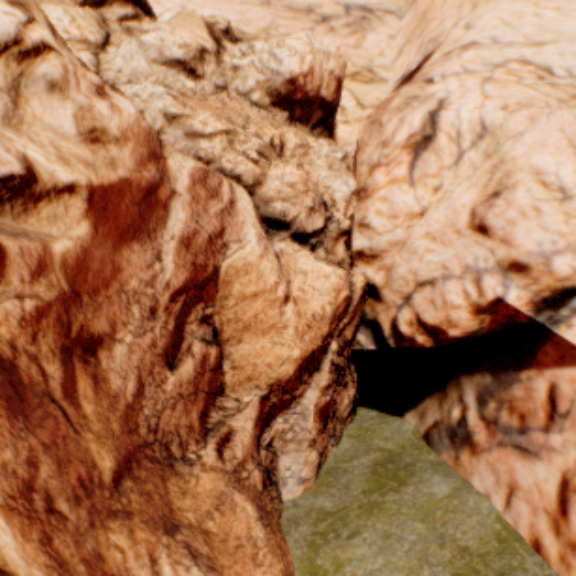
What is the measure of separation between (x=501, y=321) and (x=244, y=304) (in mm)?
5594

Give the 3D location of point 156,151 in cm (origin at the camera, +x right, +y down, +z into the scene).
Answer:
(-195, -197, 926)

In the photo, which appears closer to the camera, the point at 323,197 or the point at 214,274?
the point at 214,274

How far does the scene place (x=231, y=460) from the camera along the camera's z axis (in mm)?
11939

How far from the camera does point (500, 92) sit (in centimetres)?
1442

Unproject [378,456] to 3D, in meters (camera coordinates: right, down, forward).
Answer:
(2.40, 4.56, 15.60)

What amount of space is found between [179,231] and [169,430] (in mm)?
3375

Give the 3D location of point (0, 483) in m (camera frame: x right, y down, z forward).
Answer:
(-2.58, 1.77, 5.20)

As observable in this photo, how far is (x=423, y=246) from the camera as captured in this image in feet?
45.9

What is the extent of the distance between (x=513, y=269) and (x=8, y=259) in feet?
30.7

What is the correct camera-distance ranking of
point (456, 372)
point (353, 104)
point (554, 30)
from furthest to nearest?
point (353, 104), point (554, 30), point (456, 372)

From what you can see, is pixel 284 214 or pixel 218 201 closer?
pixel 218 201

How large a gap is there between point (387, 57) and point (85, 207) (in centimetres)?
1918

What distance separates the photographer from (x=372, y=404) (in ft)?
62.2

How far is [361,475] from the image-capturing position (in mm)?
14803

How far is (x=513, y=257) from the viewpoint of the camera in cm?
1209

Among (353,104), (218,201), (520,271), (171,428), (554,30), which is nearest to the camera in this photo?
(171,428)

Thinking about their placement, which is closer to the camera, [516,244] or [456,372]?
[516,244]

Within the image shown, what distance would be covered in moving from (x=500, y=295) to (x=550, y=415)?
2.61 m

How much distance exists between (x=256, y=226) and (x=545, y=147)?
6.17 m

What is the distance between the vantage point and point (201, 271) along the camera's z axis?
10.6 metres

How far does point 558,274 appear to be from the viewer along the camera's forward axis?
11624mm

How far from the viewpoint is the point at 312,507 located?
1369cm
